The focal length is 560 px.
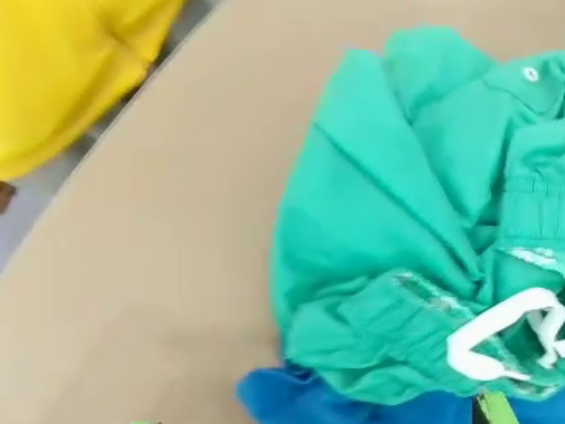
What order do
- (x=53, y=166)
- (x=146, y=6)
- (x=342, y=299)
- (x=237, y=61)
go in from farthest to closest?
(x=53, y=166)
(x=146, y=6)
(x=237, y=61)
(x=342, y=299)

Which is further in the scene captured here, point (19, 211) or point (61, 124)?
point (19, 211)

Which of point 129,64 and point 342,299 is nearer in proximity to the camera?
point 342,299

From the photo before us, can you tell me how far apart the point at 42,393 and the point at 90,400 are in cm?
4.3

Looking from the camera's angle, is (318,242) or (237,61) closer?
(318,242)

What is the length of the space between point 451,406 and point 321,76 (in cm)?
25.6

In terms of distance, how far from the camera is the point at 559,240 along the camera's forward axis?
27.6cm

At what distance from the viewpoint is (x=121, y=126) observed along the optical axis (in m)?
0.427

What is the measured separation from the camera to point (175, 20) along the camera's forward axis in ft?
1.933

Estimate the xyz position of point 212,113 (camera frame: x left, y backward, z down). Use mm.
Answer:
(53, -421, -75)

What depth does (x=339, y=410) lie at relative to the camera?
1.097 feet

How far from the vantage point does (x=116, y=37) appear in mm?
519

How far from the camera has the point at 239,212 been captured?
1.325 ft

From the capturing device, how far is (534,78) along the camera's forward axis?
1.002 ft

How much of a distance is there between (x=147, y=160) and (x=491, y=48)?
0.281 m

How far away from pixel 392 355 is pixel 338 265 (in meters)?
0.063

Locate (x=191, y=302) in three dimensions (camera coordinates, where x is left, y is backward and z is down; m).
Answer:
(0.066, -0.394, 0.064)

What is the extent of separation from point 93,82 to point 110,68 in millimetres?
25

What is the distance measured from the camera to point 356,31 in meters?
0.424

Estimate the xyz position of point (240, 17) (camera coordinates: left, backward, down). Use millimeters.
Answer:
(35, -435, -157)

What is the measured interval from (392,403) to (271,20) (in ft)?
0.988

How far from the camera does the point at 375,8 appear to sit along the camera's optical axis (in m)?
0.426

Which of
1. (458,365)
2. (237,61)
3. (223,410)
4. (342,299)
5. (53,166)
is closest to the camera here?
(458,365)
